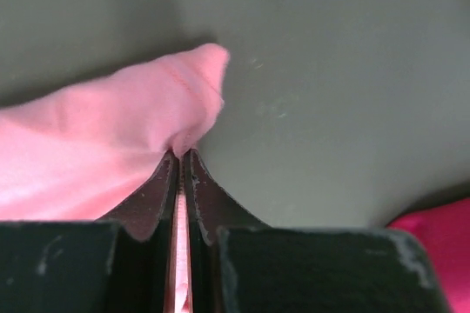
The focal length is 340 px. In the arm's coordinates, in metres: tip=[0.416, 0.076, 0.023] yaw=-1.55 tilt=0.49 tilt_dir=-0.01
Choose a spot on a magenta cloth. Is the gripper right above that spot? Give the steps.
Magenta cloth: at (441, 228)
Spot straight below the gripper: (182, 150)
Offset right in the picture ≈ 0.120 m
Offset up in the picture ≈ -0.034 m
Picture right, in the arm's axes = (cos(yaw), sin(yaw)) = (cos(-1.55), sin(-1.55)) = (0.021, -1.000)
Picture up, in the arm's axes = (-sin(yaw), cos(yaw)) = (1.000, 0.021)
Move = offset right × picture right + offset up × picture up = 0.120 × (0.021, -1.000) + (-0.034) × (1.000, 0.021) = (-0.031, -0.121) m
Target = tip + move = (0.416, 0.076) + (-0.031, -0.121) = (0.385, -0.045) m
Distance to move = √((-0.031)² + (-0.121)²) = 0.125 m
Lined up (within 0.02 m)? 0.125 ≥ 0.02, so no
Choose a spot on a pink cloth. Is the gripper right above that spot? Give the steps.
Pink cloth: at (64, 155)
Spot straight below the gripper: (182, 150)
Offset right in the picture ≈ -0.050 m
Offset up in the picture ≈ 0.002 m
Picture right, in the arm's axes = (cos(yaw), sin(yaw)) = (cos(-1.55), sin(-1.55)) = (0.021, -1.000)
Picture up, in the arm's axes = (-sin(yaw), cos(yaw)) = (1.000, 0.021)
Move = offset right × picture right + offset up × picture up = -0.050 × (0.021, -1.000) + 0.002 × (1.000, 0.021) = (0.001, 0.050) m
Target = tip + move = (0.416, 0.076) + (0.001, 0.050) = (0.417, 0.126) m
Distance to move = √(0.001² + 0.050²) = 0.050 m
Lined up (within 0.02 m)? 0.050 ≥ 0.02, so no
